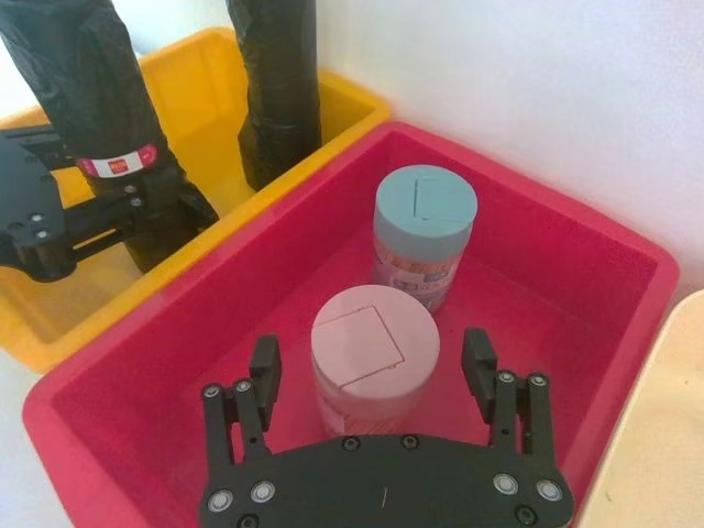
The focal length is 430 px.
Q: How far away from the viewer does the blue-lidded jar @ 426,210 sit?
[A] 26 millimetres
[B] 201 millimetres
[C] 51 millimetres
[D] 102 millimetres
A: B
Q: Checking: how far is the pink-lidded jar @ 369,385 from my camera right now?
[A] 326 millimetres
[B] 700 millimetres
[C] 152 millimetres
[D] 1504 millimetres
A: C
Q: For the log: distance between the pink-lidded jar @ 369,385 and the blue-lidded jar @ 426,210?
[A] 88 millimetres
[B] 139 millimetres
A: A
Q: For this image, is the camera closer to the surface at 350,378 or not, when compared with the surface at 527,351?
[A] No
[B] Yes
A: B
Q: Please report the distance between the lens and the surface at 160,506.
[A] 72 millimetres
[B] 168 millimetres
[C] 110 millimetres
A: B
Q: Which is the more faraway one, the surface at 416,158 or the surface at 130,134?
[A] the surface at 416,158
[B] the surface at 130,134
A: A
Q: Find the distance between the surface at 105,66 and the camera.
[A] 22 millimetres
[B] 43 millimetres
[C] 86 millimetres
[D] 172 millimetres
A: D
